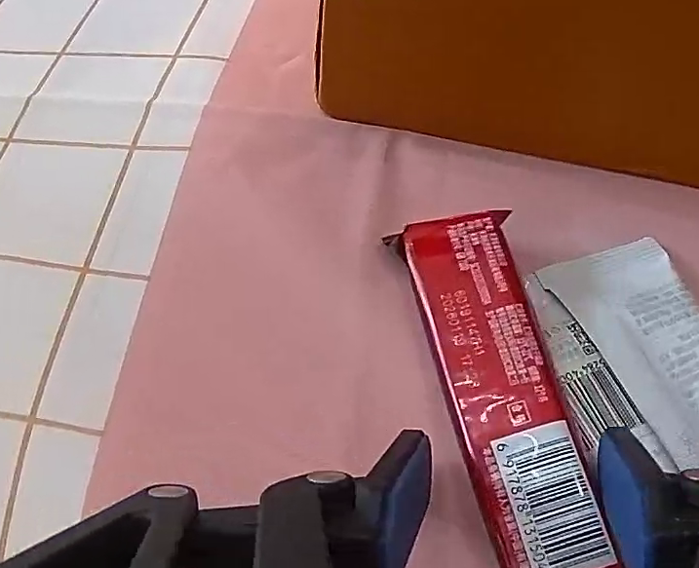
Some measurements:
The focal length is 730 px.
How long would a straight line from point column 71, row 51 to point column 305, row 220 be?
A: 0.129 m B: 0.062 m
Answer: A
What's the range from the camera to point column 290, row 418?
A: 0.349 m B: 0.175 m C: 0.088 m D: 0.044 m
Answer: B
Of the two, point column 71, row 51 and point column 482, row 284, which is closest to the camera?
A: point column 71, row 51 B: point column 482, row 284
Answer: B
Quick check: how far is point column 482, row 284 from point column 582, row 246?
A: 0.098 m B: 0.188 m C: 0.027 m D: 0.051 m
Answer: D
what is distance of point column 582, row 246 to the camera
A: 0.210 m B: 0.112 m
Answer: A
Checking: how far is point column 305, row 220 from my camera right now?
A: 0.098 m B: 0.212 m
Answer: B
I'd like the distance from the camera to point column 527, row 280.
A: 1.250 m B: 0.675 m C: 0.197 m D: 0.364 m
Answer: C
